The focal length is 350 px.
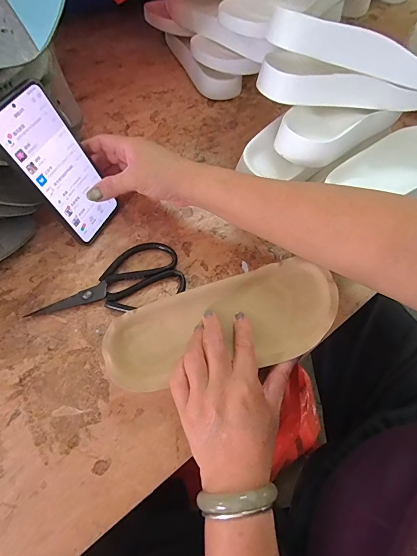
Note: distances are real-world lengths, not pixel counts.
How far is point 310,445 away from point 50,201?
861mm

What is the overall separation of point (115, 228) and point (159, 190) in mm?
96

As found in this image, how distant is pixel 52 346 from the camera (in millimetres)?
369

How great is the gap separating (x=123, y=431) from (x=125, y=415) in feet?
0.05

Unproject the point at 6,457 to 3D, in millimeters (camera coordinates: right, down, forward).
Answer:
(-183, 163, 317)

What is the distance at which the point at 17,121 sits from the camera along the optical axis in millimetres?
334

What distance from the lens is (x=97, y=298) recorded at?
391 mm

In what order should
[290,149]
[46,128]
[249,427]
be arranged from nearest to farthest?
[249,427] < [46,128] < [290,149]

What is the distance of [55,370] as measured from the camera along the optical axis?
0.36m

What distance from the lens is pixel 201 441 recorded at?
0.991ft

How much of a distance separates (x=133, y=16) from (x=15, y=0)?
430 millimetres

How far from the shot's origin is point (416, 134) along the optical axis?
18.68 inches

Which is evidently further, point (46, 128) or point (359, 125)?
point (359, 125)

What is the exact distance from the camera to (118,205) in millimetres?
463

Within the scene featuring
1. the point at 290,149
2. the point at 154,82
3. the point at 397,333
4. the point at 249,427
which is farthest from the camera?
the point at 154,82

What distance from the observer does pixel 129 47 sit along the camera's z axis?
62.9cm

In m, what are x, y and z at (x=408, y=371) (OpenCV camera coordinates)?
(0.291, 0.137, 0.507)

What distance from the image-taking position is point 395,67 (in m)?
0.40

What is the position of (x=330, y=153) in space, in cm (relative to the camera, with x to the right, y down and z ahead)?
(13.8, -14.0, 40.0)

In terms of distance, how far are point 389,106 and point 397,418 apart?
38.5 centimetres

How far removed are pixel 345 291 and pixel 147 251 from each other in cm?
24.0

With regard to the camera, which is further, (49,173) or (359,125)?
(359,125)

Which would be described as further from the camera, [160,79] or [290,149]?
[160,79]
